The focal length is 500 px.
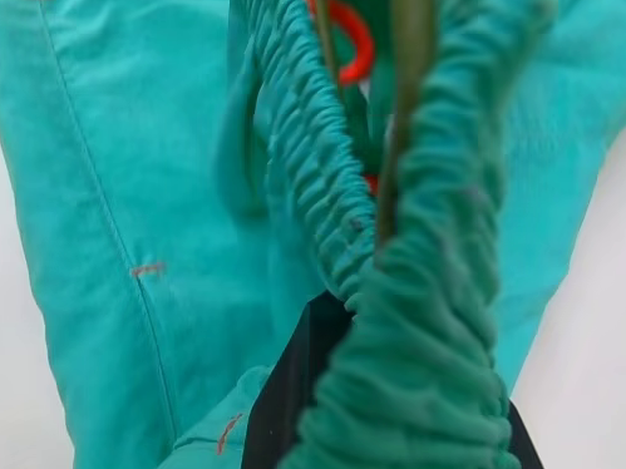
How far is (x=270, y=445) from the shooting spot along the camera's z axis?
2.53 inches

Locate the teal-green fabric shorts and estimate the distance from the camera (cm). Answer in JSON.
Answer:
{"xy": [418, 331], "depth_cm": 6.5}

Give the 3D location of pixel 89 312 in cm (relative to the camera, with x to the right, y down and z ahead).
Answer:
(-6.3, 2.2, 13.8)

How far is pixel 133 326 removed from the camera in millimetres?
139

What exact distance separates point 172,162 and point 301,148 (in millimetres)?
73

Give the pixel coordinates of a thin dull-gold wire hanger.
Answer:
[399, 117]

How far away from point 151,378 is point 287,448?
0.085 meters

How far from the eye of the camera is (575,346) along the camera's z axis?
0.176 metres

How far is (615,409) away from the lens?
0.173 meters

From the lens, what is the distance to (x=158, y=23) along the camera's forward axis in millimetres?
165

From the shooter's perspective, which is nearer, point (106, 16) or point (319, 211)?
point (319, 211)

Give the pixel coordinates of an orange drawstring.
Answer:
(364,47)

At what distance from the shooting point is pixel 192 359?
5.40 inches

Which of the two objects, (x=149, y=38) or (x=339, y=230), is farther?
(x=149, y=38)

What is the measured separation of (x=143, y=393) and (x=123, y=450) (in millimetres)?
15

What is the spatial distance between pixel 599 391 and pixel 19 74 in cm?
22.3

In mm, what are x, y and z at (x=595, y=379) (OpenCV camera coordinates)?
(101, 52, 174)

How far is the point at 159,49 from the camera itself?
0.536 feet

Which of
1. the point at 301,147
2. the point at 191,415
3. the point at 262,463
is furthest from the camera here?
the point at 191,415

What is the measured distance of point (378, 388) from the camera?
0.060 meters
